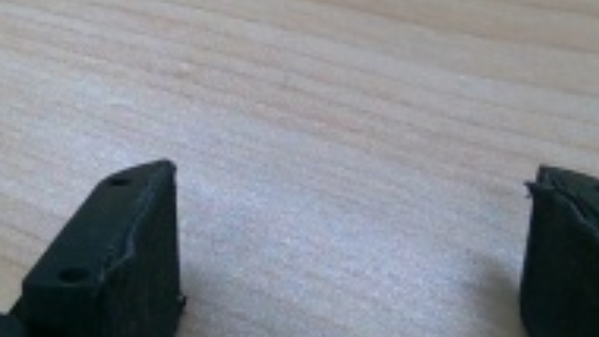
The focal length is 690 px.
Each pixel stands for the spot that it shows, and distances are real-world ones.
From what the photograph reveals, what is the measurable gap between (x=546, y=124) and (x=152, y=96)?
0.237 feet

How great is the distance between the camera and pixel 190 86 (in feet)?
0.420

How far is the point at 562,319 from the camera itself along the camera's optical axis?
82 millimetres

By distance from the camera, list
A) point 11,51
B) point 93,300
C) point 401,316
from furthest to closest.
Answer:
point 11,51, point 401,316, point 93,300

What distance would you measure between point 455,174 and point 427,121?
0.012 meters

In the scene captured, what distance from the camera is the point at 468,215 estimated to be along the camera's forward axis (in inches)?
4.51

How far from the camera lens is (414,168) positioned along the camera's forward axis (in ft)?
0.391

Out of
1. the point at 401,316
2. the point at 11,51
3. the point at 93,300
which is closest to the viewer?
the point at 93,300

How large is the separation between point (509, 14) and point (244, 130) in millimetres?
59

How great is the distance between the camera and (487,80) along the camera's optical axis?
0.425ft

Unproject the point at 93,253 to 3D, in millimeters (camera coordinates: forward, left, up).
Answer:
(68, 21, -9)

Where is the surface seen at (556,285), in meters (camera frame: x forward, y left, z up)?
(0.083, -0.031, -0.014)

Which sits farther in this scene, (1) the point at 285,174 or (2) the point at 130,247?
(1) the point at 285,174

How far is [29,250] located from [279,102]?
0.164 feet

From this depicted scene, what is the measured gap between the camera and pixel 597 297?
74 millimetres

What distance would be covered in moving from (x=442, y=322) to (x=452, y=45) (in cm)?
5.7

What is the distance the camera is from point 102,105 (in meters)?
0.126

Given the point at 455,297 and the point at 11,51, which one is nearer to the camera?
the point at 455,297

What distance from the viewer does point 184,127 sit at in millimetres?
123

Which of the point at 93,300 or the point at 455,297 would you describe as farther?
the point at 455,297

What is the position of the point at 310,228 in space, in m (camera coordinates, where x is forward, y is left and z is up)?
(0.113, -0.002, -0.010)

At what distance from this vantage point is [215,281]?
10.8 cm

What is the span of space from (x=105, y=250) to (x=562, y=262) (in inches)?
2.08
